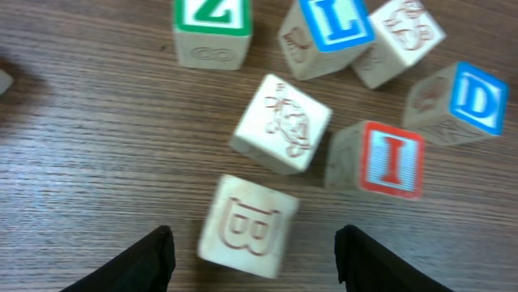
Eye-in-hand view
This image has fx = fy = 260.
The width across the plain pale cube located at (252, 212) works out to 3.0 cm.
Looking through the camera, the plain pale cube located at (252, 212) is about 9.6 cm away.
The red-lettered cube located at (376, 151) lies at roughly 10.9 cm from the camera.
